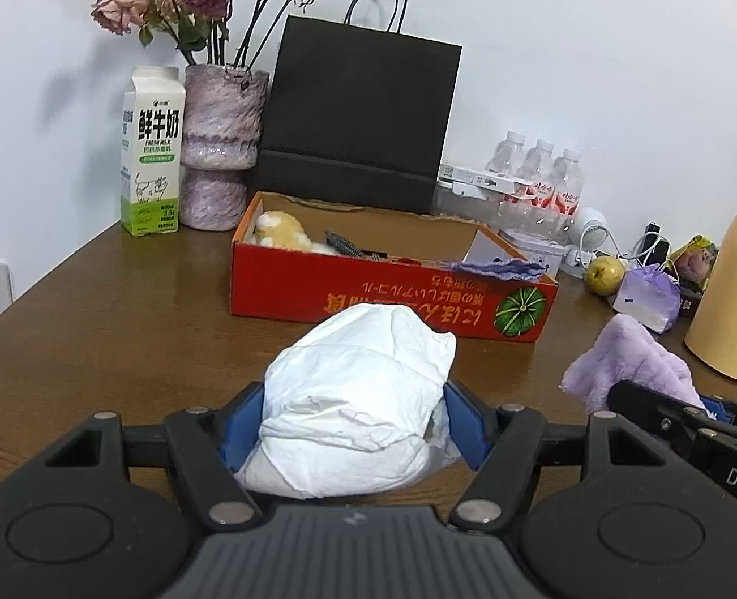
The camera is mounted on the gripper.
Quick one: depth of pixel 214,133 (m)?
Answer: 0.508
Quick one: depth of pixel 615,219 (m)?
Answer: 0.776
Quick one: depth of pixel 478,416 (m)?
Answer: 0.114
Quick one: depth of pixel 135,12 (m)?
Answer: 0.353
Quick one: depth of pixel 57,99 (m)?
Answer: 0.542
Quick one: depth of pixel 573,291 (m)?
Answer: 0.640
